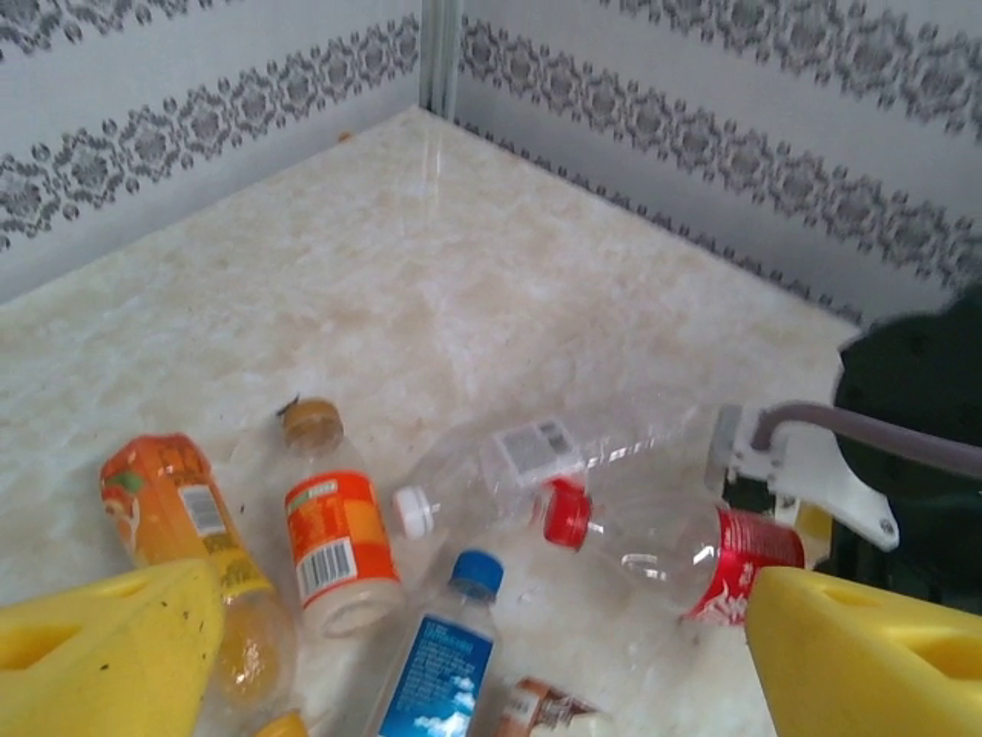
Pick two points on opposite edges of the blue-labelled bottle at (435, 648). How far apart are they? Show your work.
Real size ≈ 4.6 cm
Opposite edges: (407, 637), (488, 670)
Apparent size = √((488 − 407)² + (670 − 637)²) = 87 px
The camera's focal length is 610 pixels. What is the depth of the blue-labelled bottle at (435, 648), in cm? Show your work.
Distance from the camera = focal length × real size ÷ apparent size = 610 × 4.6 ÷ 87 = 32.3 cm
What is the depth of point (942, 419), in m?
0.168
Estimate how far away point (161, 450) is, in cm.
36.5
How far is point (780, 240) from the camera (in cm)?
67.2
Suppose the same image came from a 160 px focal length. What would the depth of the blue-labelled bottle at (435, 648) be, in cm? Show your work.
Distance from the camera = focal length × real size ÷ apparent size = 160 × 4.6 ÷ 87 = 8.5 cm
